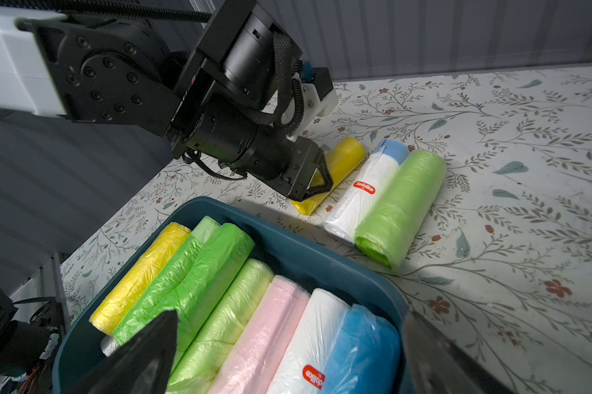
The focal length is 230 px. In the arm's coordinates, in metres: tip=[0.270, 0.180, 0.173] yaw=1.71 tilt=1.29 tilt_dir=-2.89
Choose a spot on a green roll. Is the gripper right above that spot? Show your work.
Green roll: pixel (386, 231)
Going straight down, the gripper lands at: (346, 378)
Gap right in the picture ~ 0.059 m
Gap up in the picture ~ 0.109 m
Picture right, in the arm's axes = (cos(yaw), sin(yaw)) = (cos(1.71), sin(1.71)) = (-0.139, 0.990)
Picture up, in the arm's axes = (-sin(yaw), cos(yaw)) = (-0.990, -0.139)
Move = gap right * picture right + gap up * picture up = 0.059 * (-0.139, 0.990) + 0.109 * (-0.990, -0.139) = (-0.116, 0.043) m
Target = tip + move = (0.270, 0.180) + (-0.116, 0.043) = (0.154, 0.223) m
Distance to move = sqrt((-0.116)**2 + 0.043**2) = 0.124 m
Lined up (within 0.02 m)? 0.124 >= 0.02, so no
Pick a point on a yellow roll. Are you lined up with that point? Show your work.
Yellow roll: pixel (107, 316)
Going straight down, the gripper lands at: (346, 378)
Gap right in the picture ~ -0.249 m
Gap up in the picture ~ 0.057 m
Picture right, in the arm's axes = (cos(yaw), sin(yaw)) = (cos(1.71), sin(1.71)) = (-0.139, 0.990)
Picture up, in the arm's axes = (-sin(yaw), cos(yaw)) = (-0.990, -0.139)
Move = gap right * picture right + gap up * picture up = -0.249 * (-0.139, 0.990) + 0.057 * (-0.990, -0.139) = (-0.022, -0.254) m
Target = tip + move = (0.270, 0.180) + (-0.022, -0.254) = (0.248, -0.074) m
Distance to move = sqrt((-0.022)**2 + (-0.254)**2) = 0.255 m
Lined up (within 0.02 m)? 0.255 >= 0.02, so no
